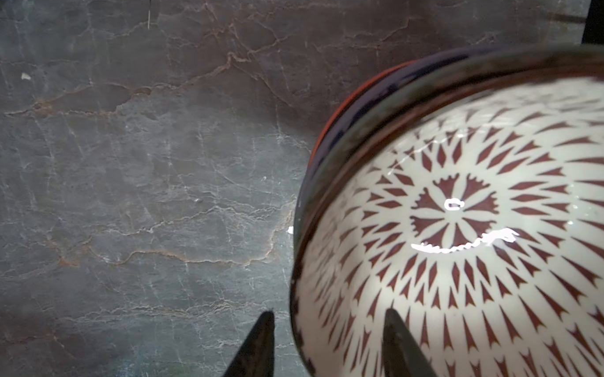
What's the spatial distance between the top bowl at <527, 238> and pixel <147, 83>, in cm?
21.2 cm
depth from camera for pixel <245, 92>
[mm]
182 mm
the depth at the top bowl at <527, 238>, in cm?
10.8 cm
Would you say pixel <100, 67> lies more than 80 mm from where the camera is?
yes
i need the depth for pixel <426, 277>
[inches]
4.8 in
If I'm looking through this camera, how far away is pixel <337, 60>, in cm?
17.0 cm
